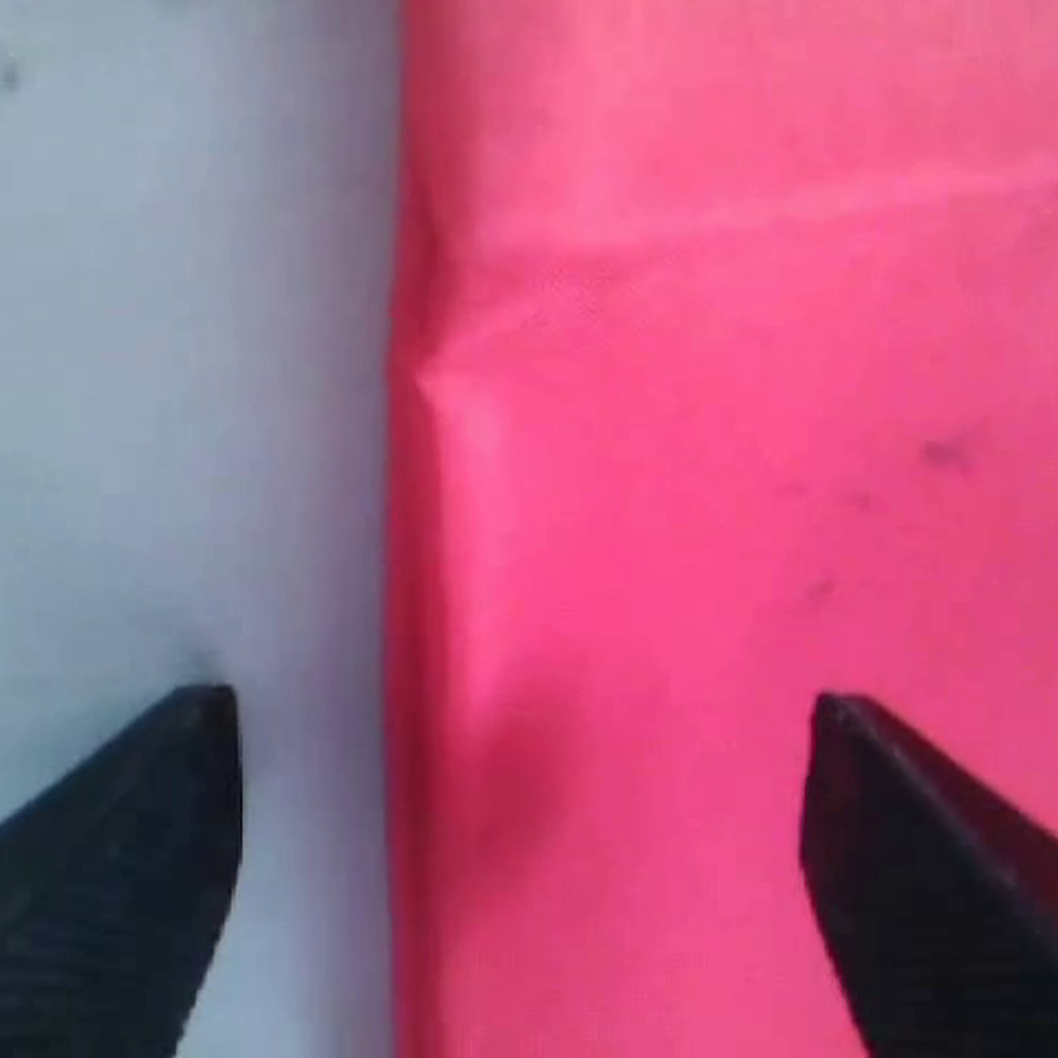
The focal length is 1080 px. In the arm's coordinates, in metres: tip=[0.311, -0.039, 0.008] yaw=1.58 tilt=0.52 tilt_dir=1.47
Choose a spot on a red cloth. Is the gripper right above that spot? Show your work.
Red cloth: at (812, 351)
Going straight down, the gripper lands at: (442, 664)
Error right in the picture ~ 0.059 m
Error up in the picture ~ 0.031 m
Picture right, in the arm's axes = (cos(yaw), sin(yaw)) = (cos(1.58), sin(1.58)) = (-0.009, 1.000)
Picture up, in the arm's axes = (-sin(yaw), cos(yaw)) = (-1.000, -0.009)
Move = error right * picture right + error up * picture up = 0.059 * (-0.009, 1.000) + 0.031 * (-1.000, -0.009) = (-0.032, 0.059) m
Goal = tip + move = (0.311, -0.039) + (-0.032, 0.059) = (0.279, 0.020) m
Distance to move = sqrt((-0.032)**2 + 0.059**2) = 0.067 m
Lined up (within 0.02 m)? 0.067 >= 0.02, so no
